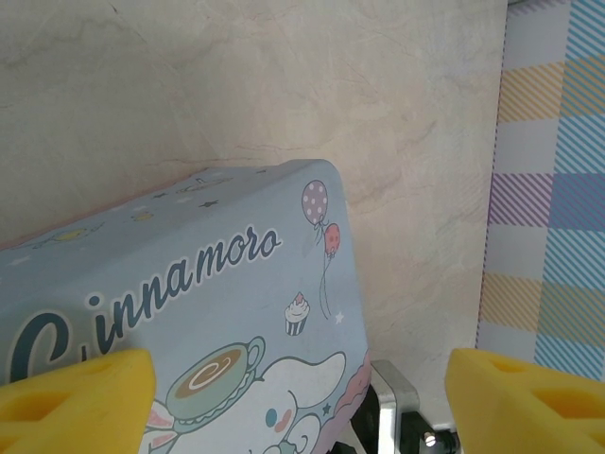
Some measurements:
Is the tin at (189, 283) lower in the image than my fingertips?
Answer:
no
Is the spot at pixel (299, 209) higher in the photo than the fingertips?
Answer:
yes
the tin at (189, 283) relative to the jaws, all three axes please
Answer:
0.031 metres to the left, then 0.012 metres up, then 0.020 metres forward
